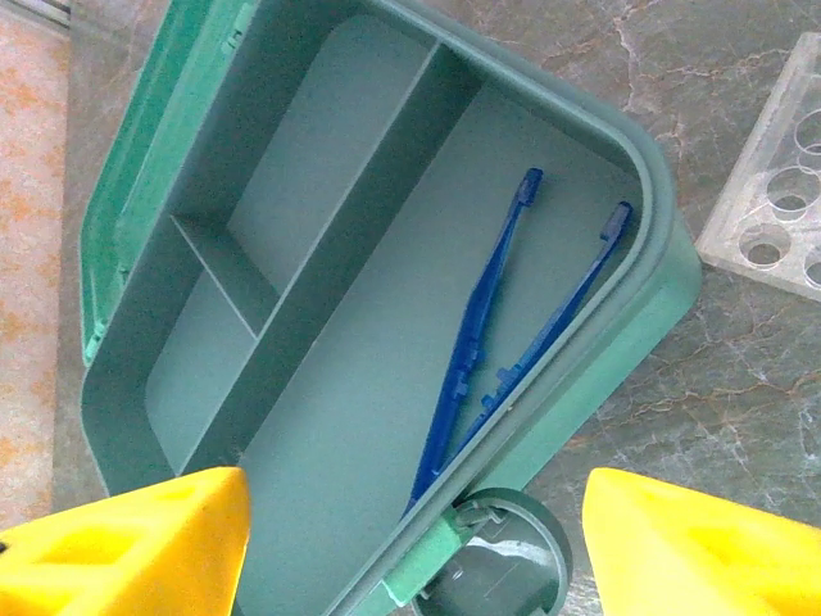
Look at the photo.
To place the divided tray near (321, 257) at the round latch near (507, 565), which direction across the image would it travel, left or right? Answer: Right
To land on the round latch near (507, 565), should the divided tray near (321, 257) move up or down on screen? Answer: Down
